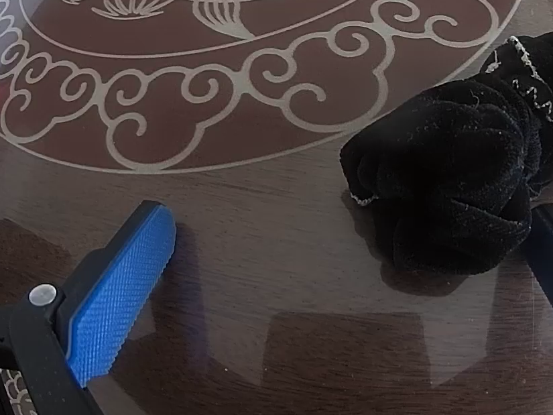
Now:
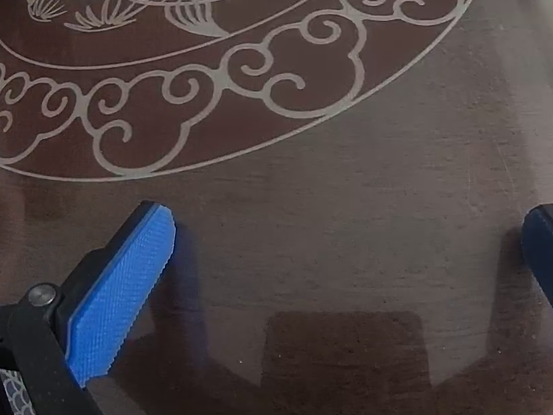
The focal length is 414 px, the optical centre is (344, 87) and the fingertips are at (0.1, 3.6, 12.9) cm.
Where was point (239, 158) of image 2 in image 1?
[251, 166]
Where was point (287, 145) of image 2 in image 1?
[301, 158]
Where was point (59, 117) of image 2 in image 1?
[77, 103]
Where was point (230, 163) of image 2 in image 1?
[240, 170]
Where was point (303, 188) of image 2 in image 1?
[312, 206]
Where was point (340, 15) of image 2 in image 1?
[369, 28]
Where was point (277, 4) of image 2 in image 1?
[307, 10]
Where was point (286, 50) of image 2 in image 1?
[311, 59]
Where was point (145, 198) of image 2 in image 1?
[149, 197]
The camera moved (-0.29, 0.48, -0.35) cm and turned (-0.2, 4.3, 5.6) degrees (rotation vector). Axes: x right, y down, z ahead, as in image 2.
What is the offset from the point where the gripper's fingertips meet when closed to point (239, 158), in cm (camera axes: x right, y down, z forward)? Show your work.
In image 1: (251, 166)
Lens distortion: small
Without the rotation = (251, 166) rotated by (0.2, -4.3, -5.6) degrees = (226, 176)
Disparity in y = 176 - 158 = 18 px
Pixels from centre = 176 - 87 = 89 px
Depth = (focal length × move down - pixels from centre × move ahead) / disparity = (414 × 0.48 - 89 × (-0.35)) / 18 = (198.72 - (-31.15)) / 18 = 229.87 / 18 = 12.8 cm
Right of the camera ≈ -3.4 cm
Down from the camera ≈ 2.3 cm
Offset = (right, down, depth) - fingertips = (-3.4, 2.3, 12.8) - (0.1, 3.6, 12.9) = (-3.5, -1.3, -0.1) cm
Is that point where the fingertips would close? maybe
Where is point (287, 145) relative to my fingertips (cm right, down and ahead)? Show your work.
In image 1: (301, 158)
Lens distortion: small
Without the rotation = (301, 158) rotated by (0.2, -4.3, -5.6) degrees = (277, 163)
Disparity in y = 163 - 145 = 18 px
Pixels from centre = 163 - 87 = 76 px
Depth = (focal length × move down - pixels from centre × move ahead) / disparity = (414 × 0.48 - 76 × (-0.35)) / 18 = (198.72 - (-26.6)) / 18 = 225.32 / 18 = 12.5 cm
Right of the camera = (x - centre x) × depth / focal length = (287 - 344) × 12.5 / 414 = -1.7 cm
Down from the camera = (y - centre y) × depth / focal length = (145 - 87) × 12.5 / 414 = 1.8 cm
Offset = (right, down, depth) - fingertips = (-1.7, 1.8, 12.5) - (0.1, 3.6, 12.9) = (-1.8, -1.8, -0.4) cm
Is that point where the fingertips would close? no
